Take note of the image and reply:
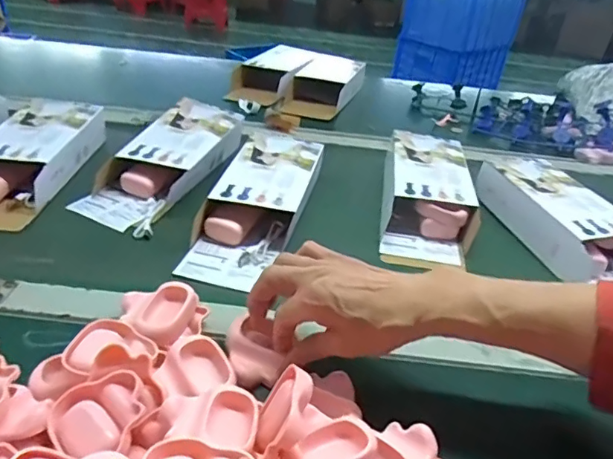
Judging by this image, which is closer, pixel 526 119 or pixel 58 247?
pixel 58 247

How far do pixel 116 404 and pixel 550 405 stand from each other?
328 mm

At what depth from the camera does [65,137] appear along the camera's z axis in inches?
25.44

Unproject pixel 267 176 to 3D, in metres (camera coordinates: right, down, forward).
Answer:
(-0.044, -0.060, 0.599)

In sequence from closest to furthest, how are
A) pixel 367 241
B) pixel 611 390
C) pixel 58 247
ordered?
pixel 611 390, pixel 58 247, pixel 367 241

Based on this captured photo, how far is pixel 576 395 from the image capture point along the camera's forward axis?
1.413 feet

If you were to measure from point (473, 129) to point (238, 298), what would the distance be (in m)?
0.60

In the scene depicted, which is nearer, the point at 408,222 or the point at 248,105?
the point at 408,222

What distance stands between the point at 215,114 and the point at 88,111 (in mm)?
168

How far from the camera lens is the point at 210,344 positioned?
40.8 cm

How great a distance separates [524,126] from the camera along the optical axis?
912mm

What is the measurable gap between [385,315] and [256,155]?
335mm

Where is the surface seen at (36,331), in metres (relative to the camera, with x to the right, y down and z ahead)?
(-0.226, 0.086, 0.444)

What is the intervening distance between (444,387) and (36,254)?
16.47 inches

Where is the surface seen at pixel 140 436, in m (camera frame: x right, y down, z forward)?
(-0.109, 0.136, 0.347)

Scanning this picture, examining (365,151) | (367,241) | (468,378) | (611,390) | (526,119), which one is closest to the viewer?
(611,390)

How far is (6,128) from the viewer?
0.65 meters

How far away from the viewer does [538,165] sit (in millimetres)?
692

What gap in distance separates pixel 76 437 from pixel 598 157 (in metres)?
0.83

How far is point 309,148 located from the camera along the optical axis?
0.68 meters

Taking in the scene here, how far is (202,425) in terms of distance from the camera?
0.34 m

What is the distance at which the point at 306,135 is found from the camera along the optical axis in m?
0.83

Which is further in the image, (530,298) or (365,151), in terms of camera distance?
(365,151)
